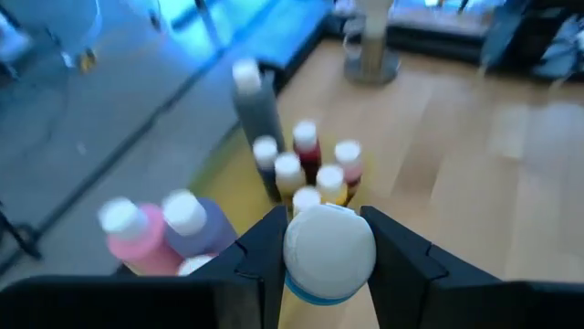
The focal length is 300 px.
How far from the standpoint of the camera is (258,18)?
7.852 ft

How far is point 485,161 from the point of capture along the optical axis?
400mm

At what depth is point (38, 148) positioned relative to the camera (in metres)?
1.767

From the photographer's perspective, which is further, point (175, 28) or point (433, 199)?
point (175, 28)

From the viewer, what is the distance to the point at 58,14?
9.345 ft

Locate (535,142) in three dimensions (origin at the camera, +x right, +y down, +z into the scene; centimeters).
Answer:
(33.6, -3.5, 40.8)

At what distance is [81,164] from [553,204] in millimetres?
2000

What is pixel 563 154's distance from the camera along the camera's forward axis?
0.390m

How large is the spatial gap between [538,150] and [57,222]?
1842mm

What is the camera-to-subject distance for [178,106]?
6.100 ft

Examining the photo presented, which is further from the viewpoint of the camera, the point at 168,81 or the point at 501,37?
the point at 168,81

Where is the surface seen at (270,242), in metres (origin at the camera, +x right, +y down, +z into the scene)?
(-0.006, 0.019, 0.075)

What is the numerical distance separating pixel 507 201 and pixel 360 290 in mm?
216

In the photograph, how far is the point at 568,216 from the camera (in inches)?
13.49

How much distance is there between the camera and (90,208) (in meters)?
1.458

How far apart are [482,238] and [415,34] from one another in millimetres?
409

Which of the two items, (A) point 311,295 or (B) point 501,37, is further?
(B) point 501,37

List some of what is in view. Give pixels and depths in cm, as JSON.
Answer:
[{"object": "blue bottle", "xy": [329, 254], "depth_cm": 8.2}]
